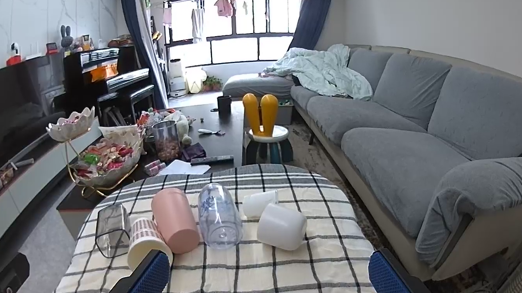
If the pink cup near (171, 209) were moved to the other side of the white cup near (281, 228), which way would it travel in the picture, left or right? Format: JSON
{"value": "right"}
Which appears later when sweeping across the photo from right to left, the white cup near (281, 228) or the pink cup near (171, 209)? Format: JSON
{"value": "the pink cup"}
